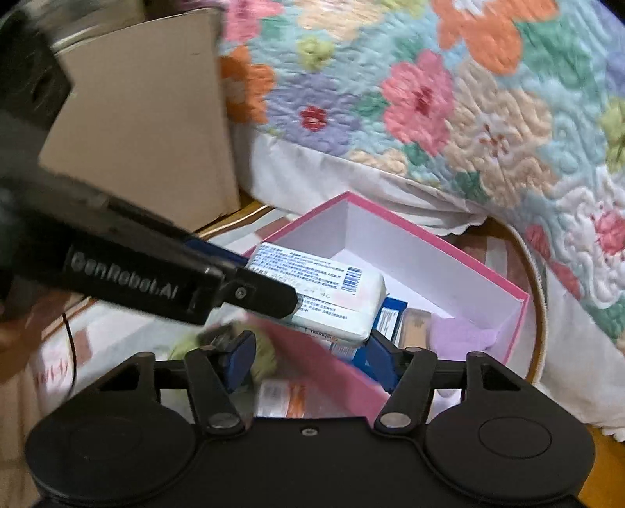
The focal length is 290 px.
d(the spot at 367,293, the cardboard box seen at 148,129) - 402 millimeters
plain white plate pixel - plain white plate not found
